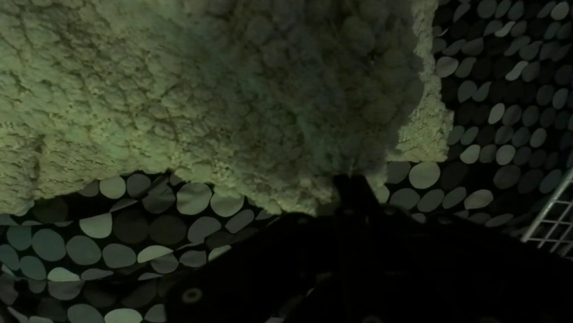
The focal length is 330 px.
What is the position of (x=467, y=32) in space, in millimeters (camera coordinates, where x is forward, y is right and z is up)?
(419, 229, 167)

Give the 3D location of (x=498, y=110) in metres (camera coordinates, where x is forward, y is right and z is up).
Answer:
(0.487, 0.312, 0.078)

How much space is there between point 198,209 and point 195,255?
76 millimetres

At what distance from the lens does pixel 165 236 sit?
41.9cm

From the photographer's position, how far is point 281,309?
112 millimetres

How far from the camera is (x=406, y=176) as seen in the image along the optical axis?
50.8 centimetres

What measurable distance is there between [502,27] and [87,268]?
0.641 meters

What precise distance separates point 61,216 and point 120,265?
0.321 feet

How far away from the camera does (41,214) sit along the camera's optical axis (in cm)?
40.2

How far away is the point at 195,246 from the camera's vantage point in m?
0.437

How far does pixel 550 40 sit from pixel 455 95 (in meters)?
0.152

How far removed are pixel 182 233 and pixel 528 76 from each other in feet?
1.749

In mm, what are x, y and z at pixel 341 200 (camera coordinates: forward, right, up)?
(140, 23, -16)

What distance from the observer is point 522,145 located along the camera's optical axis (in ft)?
1.700

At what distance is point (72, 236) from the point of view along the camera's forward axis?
1.366ft

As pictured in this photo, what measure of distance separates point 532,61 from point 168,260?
584 mm

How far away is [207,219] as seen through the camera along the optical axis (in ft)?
1.389

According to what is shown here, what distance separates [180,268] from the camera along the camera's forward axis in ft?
1.526
